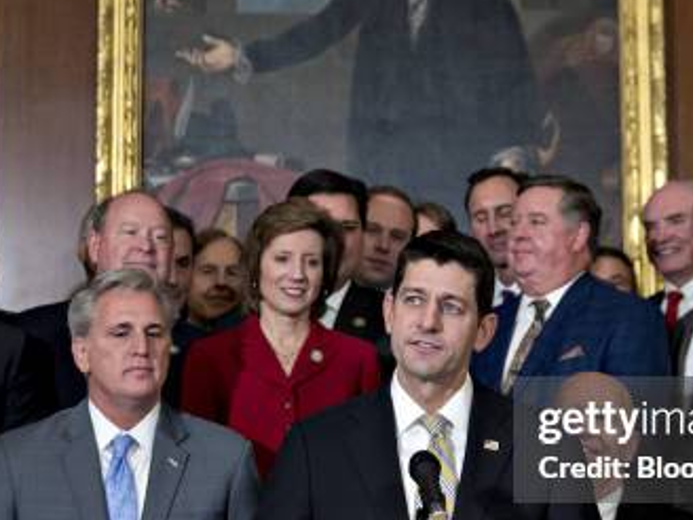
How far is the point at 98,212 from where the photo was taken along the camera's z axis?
555 cm

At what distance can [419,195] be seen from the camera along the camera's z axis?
8.24 meters

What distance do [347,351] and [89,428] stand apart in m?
0.84

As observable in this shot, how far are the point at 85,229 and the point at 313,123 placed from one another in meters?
2.79

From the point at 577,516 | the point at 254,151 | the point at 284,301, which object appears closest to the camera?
the point at 577,516

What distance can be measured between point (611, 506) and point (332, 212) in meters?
1.64

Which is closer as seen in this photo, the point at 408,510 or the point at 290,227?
the point at 408,510

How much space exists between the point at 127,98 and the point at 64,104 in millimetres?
303

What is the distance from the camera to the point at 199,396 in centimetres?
499

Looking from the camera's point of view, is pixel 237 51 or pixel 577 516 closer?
pixel 577 516

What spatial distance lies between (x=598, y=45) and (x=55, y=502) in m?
4.84

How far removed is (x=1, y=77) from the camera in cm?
833

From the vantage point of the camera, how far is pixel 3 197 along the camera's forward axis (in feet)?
27.1

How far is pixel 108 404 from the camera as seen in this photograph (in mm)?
4399

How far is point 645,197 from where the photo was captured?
26.8 ft

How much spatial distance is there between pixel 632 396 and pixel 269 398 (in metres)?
1.03

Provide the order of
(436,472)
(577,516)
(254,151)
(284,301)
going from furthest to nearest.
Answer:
(254,151) → (284,301) → (577,516) → (436,472)

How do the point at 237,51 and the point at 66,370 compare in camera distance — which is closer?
the point at 66,370

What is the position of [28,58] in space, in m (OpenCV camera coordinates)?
(-1.50, -0.95, 8.34)

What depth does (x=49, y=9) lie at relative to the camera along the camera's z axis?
8391mm

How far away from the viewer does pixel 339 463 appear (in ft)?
12.8

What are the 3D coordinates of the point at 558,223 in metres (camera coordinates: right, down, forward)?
(0.65, -0.11, 5.35)

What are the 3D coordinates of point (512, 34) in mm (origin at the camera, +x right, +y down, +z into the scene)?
(798, -1082, 8426)
